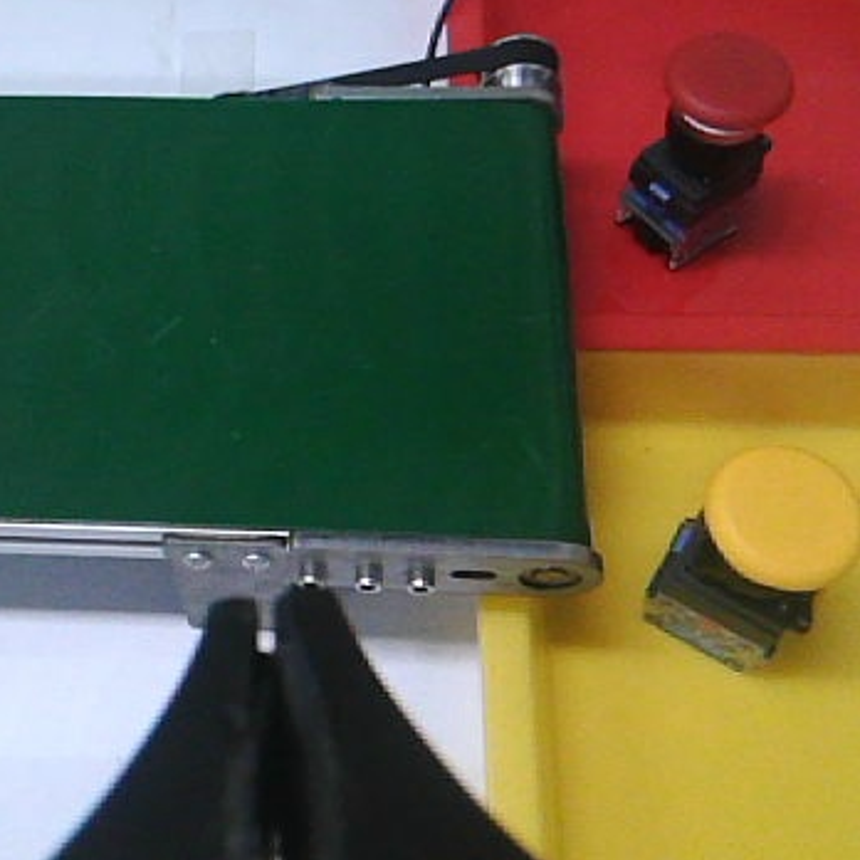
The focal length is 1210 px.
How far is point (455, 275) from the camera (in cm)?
35.3
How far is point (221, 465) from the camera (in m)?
0.327
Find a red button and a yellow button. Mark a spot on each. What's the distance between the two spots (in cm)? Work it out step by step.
Red button: at (727, 80), depth ≈ 37.2 cm
Yellow button: at (782, 512), depth ≈ 30.3 cm
Difference across the image ≈ 12.3 cm
Depth difference = 37.2 - 30.3 = 6.9 cm
Straight-line distance = √(difference across the image² + depth difference²) = √(12.3² + 6.9²) = 14.1 cm
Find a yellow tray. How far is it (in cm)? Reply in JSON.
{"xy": [838, 814], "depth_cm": 33.8}
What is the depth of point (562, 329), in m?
0.345
